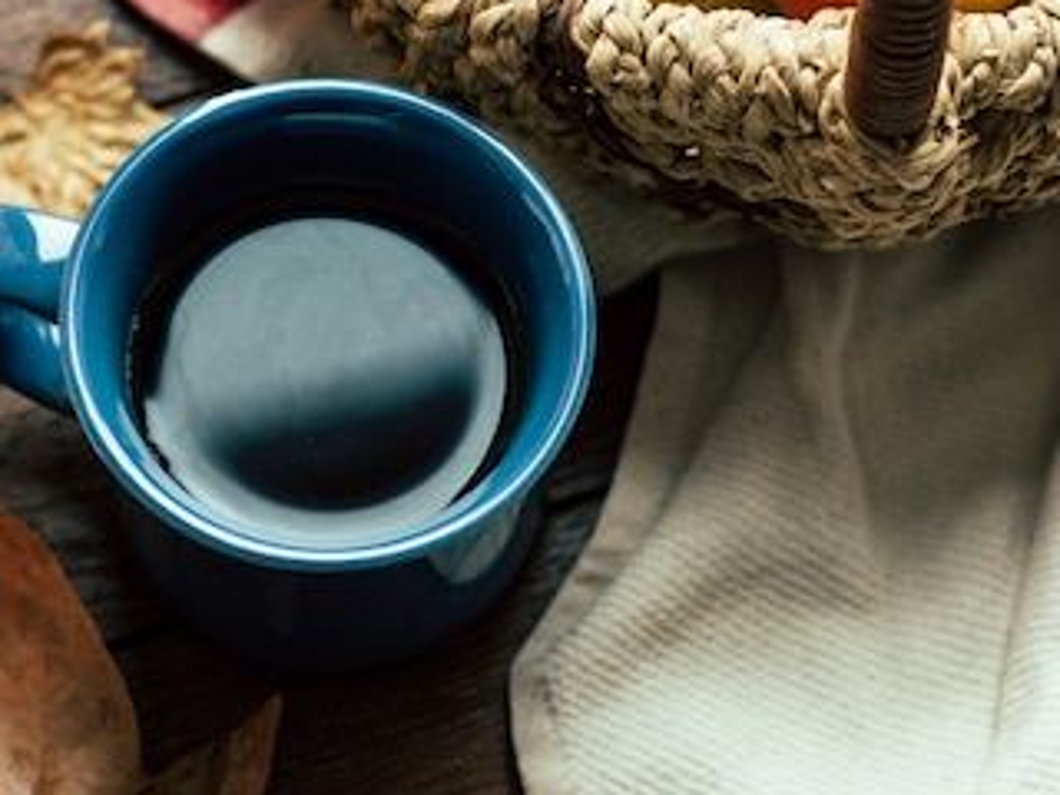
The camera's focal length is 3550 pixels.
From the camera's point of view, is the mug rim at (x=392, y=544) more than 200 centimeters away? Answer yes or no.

no

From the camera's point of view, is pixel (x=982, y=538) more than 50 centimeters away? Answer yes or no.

yes

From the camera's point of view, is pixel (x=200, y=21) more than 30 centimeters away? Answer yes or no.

yes

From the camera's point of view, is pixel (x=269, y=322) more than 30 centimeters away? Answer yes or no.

yes

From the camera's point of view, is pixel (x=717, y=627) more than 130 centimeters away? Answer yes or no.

no

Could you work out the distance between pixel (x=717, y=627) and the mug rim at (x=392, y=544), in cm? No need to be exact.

12 centimeters

